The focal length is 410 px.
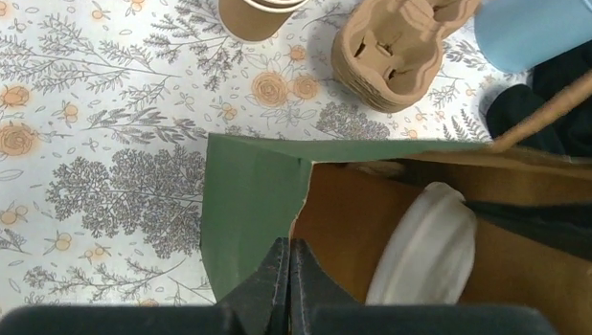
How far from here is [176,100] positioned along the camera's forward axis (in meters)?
0.409

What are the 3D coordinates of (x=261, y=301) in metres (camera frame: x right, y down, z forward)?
(-0.007, 0.028, 0.085)

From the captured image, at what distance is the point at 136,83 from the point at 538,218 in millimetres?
360

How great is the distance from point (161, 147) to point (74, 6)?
0.156m

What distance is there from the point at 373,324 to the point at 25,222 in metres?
0.397

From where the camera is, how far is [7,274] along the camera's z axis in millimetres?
337

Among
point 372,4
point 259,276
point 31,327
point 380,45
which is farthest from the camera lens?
point 380,45

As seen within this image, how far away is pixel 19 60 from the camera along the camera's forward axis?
0.371 meters

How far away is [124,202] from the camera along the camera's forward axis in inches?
14.83

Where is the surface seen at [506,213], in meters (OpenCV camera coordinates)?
(0.093, 0.021, 0.180)

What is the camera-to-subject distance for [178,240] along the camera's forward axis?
1.266 feet

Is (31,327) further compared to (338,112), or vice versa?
(338,112)

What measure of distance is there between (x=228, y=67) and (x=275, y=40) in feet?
0.208

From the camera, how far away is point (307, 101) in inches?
17.96

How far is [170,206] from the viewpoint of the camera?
38.9 cm

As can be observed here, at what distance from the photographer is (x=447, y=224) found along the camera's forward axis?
0.210 meters

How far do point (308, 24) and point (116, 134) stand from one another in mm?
241

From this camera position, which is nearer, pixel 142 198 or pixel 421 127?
pixel 142 198

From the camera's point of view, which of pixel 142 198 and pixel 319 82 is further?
pixel 319 82

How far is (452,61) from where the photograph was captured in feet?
1.753

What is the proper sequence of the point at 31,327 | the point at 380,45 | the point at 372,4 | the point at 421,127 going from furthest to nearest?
1. the point at 421,127
2. the point at 380,45
3. the point at 372,4
4. the point at 31,327

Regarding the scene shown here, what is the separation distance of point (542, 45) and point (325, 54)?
268 millimetres

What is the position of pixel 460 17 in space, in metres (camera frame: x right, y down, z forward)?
(0.180, -0.164, 0.456)
